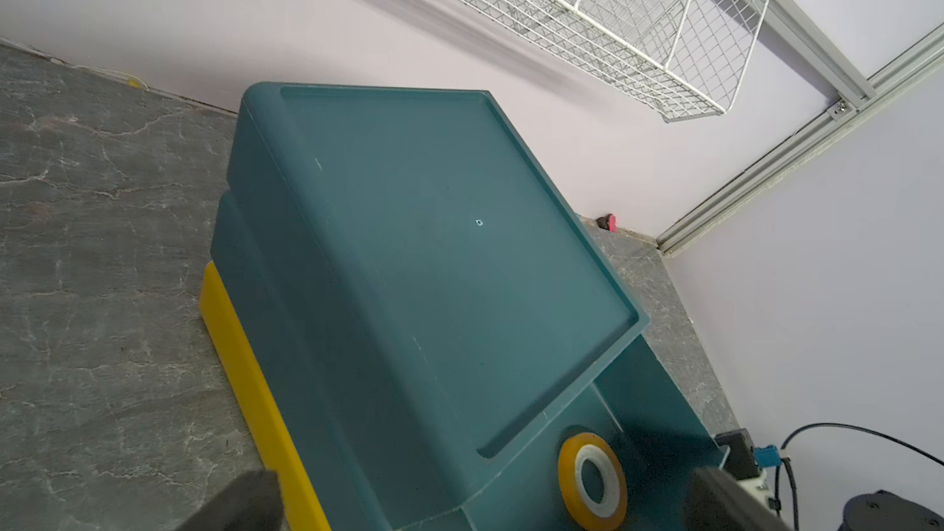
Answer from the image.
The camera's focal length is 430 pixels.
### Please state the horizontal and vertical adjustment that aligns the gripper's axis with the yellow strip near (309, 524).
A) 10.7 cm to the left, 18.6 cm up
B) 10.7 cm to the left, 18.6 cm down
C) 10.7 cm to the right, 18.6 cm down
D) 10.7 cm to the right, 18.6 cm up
B) 10.7 cm to the left, 18.6 cm down

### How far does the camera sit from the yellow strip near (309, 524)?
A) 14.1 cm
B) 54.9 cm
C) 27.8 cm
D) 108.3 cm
C) 27.8 cm

